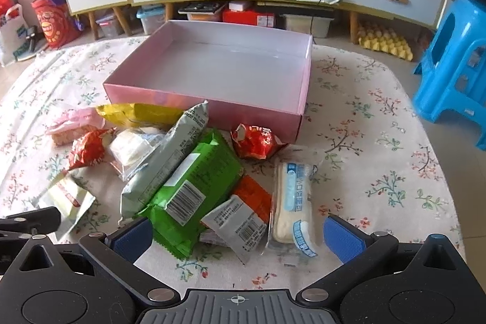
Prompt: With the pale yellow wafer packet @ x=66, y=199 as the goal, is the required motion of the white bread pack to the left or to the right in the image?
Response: Left

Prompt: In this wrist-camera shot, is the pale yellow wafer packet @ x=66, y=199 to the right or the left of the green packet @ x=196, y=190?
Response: Left

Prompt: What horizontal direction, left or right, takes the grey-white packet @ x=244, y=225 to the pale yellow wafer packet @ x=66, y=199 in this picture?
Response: Left

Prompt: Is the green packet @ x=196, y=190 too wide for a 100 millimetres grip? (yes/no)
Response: No

